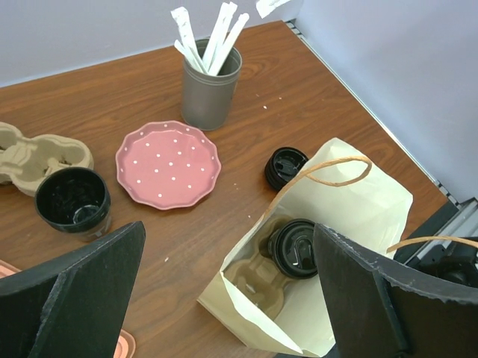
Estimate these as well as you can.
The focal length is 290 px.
**Compare the pink dotted plate with the black lid: which one is closer to the camera?**
the black lid

**the pink dotted plate broader than 0.09 meters
Answer yes or no.**
yes

**How far from the camera would you say the open black cup is in metres?**
approximately 0.448 meters

**Estimate, in the real 3D scene, the distance from the open black cup at [73, 200] to the spare cardboard carrier at [37, 153]. In metres, please.**
approximately 0.117 meters

